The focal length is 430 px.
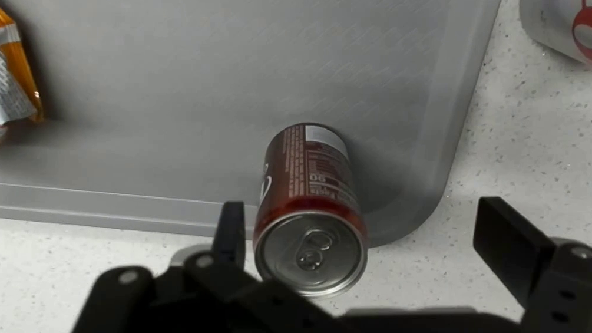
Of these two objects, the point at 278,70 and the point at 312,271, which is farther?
the point at 278,70

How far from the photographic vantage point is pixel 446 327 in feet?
0.297

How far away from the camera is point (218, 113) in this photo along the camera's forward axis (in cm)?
28.3

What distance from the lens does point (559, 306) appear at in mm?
87

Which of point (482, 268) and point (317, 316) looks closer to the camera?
point (317, 316)

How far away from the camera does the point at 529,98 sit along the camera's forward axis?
0.918 ft

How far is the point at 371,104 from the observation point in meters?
0.280

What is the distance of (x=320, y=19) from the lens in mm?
255

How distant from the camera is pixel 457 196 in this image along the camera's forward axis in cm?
31.5

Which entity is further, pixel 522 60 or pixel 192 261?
pixel 522 60

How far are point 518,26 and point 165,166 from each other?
0.243m

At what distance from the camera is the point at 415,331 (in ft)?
0.292

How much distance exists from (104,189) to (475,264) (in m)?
0.290

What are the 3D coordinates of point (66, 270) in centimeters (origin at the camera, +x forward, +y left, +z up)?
(35.2, 19.2, -8.7)

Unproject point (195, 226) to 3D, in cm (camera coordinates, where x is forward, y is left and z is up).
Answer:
(30.8, 7.3, -4.3)

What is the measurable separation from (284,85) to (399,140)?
3.37 inches

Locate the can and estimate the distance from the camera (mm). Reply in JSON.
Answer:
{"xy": [308, 196], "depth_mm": 202}

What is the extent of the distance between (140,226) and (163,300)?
0.723ft
